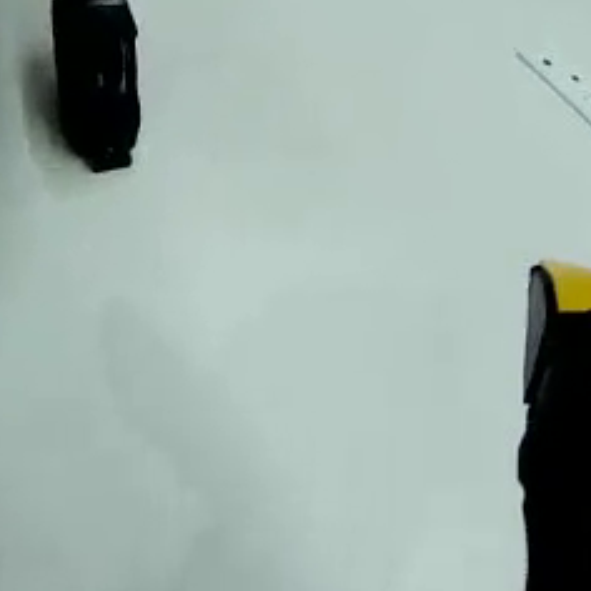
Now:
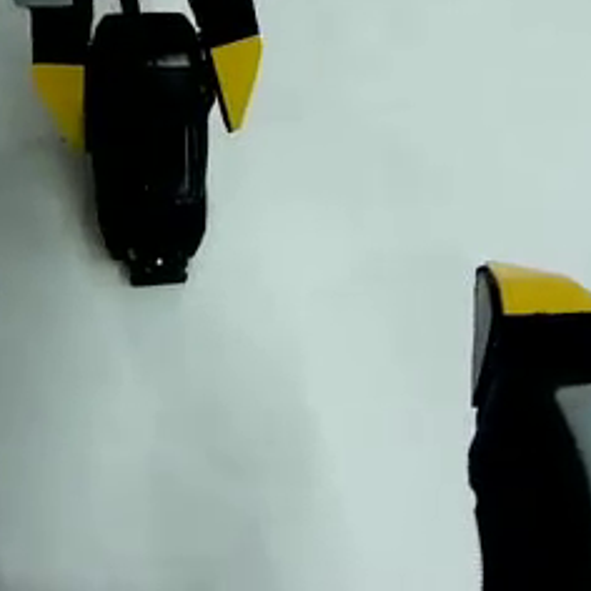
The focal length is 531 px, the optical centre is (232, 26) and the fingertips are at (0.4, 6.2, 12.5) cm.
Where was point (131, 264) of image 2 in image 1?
[92, 157]
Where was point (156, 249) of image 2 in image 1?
[106, 139]
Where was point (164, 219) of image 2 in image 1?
[110, 109]
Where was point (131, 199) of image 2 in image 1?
[85, 97]
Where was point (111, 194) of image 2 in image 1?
[68, 96]
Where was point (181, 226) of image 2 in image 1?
[124, 115]
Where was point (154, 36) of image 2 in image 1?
out of view
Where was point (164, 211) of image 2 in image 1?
[110, 102]
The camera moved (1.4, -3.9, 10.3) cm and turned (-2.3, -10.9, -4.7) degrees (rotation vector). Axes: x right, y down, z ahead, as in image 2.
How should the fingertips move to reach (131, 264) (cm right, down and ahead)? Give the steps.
Same point in image 1: (92, 157)
Lens distortion: too large to triangulate
Depth ≈ 20.1 cm
Right of the camera ≈ -4.2 cm
Down from the camera ≈ 9.8 cm
From the fingertips = (right, down, depth) − fingertips = (-4.2, 9.8, 20.1) − (0.4, 6.2, 12.5) = (-4.6, 3.6, 7.6) cm
Would closing now pinch that exact spot? no
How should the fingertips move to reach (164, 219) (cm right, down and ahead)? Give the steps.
Same point in image 1: (110, 109)
Lens distortion: small
With the camera's turn undone = (110, 109) rotated by (2.3, 10.9, 4.7) degrees = (208, 80)
Parallax in y = 80 − 219 = -139 px
Pixels from centre = 80 − 26 = 54 px
Depth = (focal length × move down − pixels from centre × move ahead) / parallax = (531 × (-3.9) − 54 × 10.3) / (-139) = (-2070.9 − 556.2) / (-139) = -2627.1 / (-139) = 18.9 cm
Right of the camera ≈ -2.6 cm
Down from the camera ≈ 7.3 cm
From the fingertips = (right, down, depth) − fingertips = (-2.6, 7.3, 18.9) − (0.4, 6.2, 12.5) = (-3.0, 1.1, 6.4) cm
Would closing now pinch that exact spot? no
